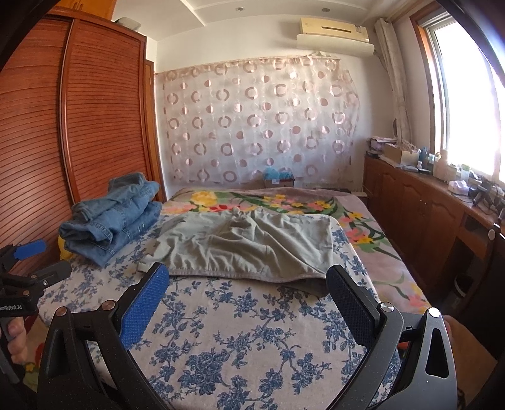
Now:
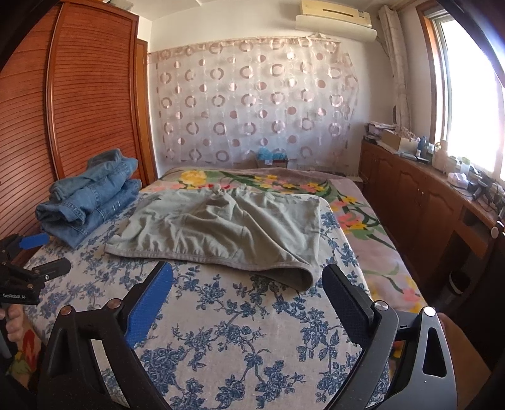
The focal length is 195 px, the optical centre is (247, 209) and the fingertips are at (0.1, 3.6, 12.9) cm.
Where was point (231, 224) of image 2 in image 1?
[255, 243]
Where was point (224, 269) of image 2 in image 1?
[254, 282]
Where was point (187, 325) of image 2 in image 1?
[227, 331]
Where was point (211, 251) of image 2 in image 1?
[241, 268]
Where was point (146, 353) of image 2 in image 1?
[191, 358]
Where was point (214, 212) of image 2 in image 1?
[239, 233]
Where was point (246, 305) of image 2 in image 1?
[276, 311]
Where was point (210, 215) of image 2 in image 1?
[236, 236]
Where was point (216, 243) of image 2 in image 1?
[244, 260]
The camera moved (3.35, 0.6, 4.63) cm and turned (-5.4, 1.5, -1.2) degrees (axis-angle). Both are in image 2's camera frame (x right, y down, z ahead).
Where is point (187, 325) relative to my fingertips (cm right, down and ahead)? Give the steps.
In image 1: (227, 331)
Lens distortion: too large to triangulate
Depth by eye ≈ 18.6 cm
Right of the camera ≈ -6.9 cm
Down from the camera ≈ 13.3 cm
Offset = (right, down, depth) - fingertips = (-6.9, 13.3, 18.6) - (0.1, 3.6, 12.9) = (-7.0, 9.7, 5.7) cm
Between the fingers? no
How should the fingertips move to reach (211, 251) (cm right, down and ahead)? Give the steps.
In image 1: (241, 268)
Lens distortion: small
Corrected for the turn = (241, 268) rotated by (5.4, -1.5, 1.2) degrees = (235, 248)
Parallax in x = 235 - 211 = 24 px
Pixels from centre = 235 - 247 = -12 px
Depth = (focal length * move right - pixels from centre * move ahead) / parallax = (195 * 3.35 - (-12) * 4.63) / 24 = (653.25 - (-55.56)) / 24 = 708.81 / 24 = 29.5 cm
Right of the camera ≈ -5.6 cm
Down from the camera ≈ 6.6 cm
Offset = (right, down, depth) - fingertips = (-5.6, 6.6, 29.5) - (0.1, 3.6, 12.9) = (-5.7, 3.0, 16.6) cm
Between the fingers? no
